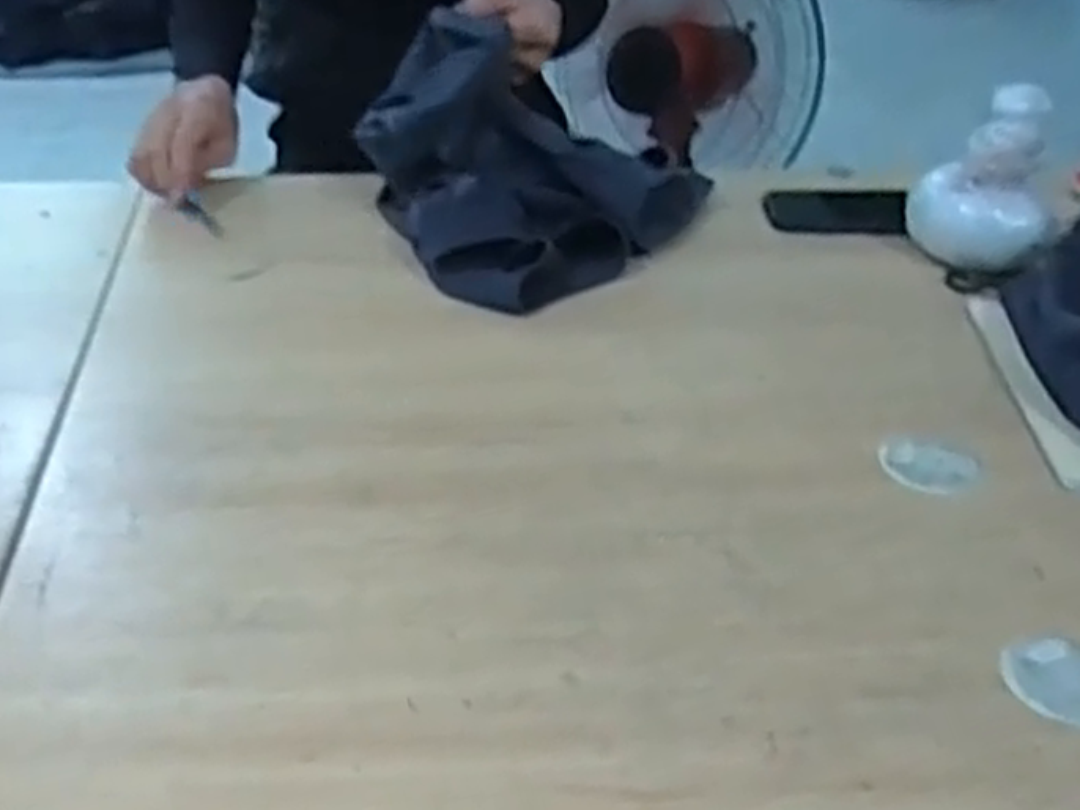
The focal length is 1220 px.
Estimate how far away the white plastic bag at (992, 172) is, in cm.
102.9
